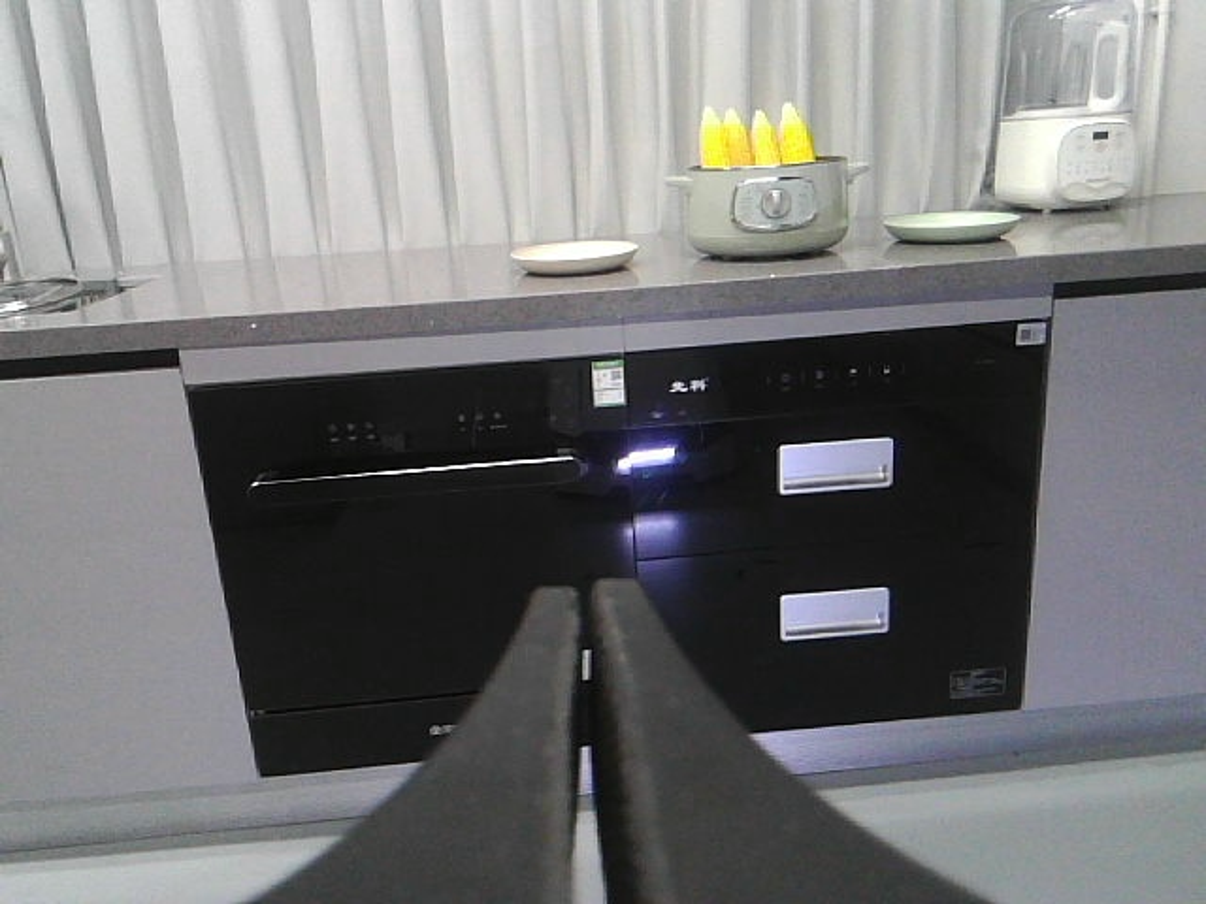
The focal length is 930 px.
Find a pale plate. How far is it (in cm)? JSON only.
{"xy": [558, 258], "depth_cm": 134.8}
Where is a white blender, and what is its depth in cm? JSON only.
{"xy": [1065, 132], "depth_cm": 161.6}
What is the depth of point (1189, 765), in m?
1.466
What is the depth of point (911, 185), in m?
1.852
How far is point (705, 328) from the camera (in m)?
1.262
